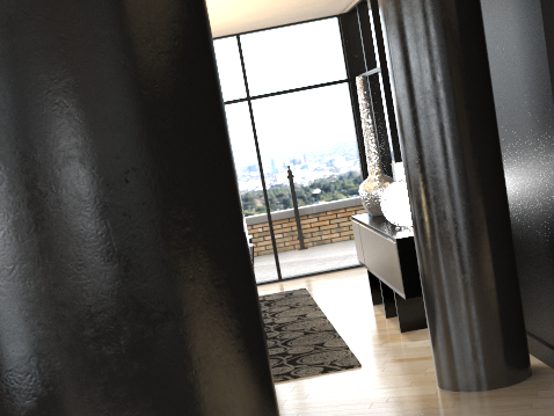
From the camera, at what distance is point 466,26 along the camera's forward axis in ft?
18.7

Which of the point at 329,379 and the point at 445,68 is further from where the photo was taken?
the point at 329,379

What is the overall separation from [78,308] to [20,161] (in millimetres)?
324

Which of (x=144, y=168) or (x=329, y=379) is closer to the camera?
(x=144, y=168)

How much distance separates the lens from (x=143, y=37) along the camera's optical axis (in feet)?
7.23

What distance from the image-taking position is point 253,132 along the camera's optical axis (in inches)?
443

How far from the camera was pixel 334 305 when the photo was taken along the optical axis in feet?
30.7

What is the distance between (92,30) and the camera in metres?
2.13

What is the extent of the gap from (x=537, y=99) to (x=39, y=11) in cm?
402

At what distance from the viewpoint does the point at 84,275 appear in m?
2.11

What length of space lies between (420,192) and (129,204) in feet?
12.6

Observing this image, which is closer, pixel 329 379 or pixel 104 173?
pixel 104 173

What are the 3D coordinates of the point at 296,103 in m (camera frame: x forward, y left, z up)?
(11.31, -0.20, 1.12)

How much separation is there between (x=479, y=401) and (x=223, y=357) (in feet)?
11.9

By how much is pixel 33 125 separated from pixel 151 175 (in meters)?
0.27

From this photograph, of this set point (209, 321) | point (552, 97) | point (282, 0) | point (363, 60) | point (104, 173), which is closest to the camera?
point (104, 173)

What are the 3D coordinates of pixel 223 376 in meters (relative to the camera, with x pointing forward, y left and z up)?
(2.29, 0.12, -0.38)

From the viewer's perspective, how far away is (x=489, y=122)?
19.0ft

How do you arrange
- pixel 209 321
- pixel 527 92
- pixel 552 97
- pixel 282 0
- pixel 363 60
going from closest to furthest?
pixel 209 321, pixel 552 97, pixel 527 92, pixel 282 0, pixel 363 60

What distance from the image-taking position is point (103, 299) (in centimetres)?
213

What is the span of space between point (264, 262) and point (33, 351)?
30.6ft

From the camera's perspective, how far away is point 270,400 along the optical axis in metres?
2.45

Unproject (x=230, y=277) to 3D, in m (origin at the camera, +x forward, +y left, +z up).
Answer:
(2.34, 0.11, -0.16)
